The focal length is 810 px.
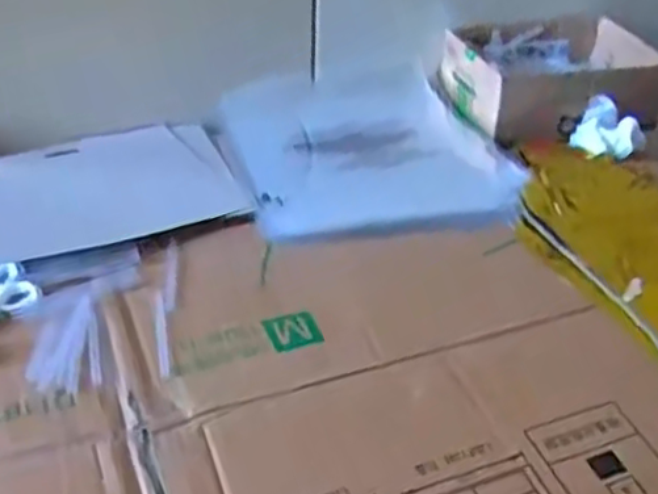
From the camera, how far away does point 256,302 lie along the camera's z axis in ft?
1.827

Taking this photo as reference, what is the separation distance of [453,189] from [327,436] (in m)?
0.286

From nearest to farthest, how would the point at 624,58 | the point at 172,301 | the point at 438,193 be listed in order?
the point at 172,301
the point at 438,193
the point at 624,58

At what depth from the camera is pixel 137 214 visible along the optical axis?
62.6cm

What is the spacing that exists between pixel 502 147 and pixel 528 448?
34.4cm

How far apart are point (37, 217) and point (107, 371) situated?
163 millimetres

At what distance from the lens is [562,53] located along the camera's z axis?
861 mm

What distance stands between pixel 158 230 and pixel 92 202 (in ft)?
0.188

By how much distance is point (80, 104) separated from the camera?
78.5 centimetres

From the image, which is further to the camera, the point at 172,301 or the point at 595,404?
the point at 172,301

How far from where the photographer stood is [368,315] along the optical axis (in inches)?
21.40

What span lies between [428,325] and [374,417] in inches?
3.46

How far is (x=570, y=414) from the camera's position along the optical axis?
1.592 ft

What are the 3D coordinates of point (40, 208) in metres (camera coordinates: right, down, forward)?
(-0.217, -0.029, 0.616)

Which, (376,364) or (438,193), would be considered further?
(438,193)

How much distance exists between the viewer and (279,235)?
24.43 inches

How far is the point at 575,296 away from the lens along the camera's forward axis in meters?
0.567

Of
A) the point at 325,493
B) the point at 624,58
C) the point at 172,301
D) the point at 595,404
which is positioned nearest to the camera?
the point at 325,493

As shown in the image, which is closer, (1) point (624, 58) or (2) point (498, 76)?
(2) point (498, 76)

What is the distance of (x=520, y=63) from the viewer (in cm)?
83.9

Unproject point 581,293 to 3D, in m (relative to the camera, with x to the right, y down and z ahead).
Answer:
(0.179, 0.033, 0.570)

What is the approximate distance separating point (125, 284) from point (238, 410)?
0.147 metres

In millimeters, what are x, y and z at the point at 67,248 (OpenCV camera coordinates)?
(-187, 1, 587)
